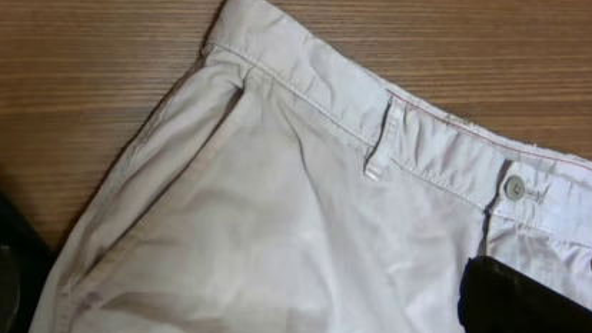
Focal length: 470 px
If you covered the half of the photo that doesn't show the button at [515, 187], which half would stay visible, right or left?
Right.
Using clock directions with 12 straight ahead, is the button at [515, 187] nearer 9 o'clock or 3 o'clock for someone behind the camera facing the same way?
3 o'clock.
